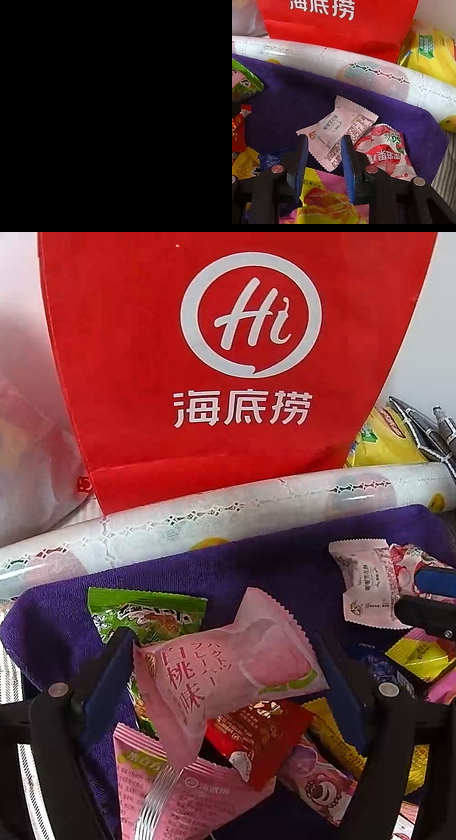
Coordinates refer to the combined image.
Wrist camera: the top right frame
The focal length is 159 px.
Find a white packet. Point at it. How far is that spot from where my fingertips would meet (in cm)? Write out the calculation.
Where the fingertips would meet: pixel (325, 142), depth ≈ 12.9 cm
White packet: pixel (339, 127), depth ≈ 15.7 cm
Forward = object depth − fingertip depth = 15.7 − 12.9 = 2.8 cm
Right of the fingertips ≈ 1.4 cm
Down from the fingertips ≈ -0.8 cm
Total distance = √(forward² + right² + down²) = √(2.8² + 1.4² + (-0.8)²) = 3.2 cm
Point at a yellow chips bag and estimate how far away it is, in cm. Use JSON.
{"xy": [442, 58], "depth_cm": 17.6}
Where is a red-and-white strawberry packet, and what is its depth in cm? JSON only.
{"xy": [385, 150], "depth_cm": 13.8}
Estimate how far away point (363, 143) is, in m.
0.150
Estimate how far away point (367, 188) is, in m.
0.067
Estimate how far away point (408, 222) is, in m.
0.045
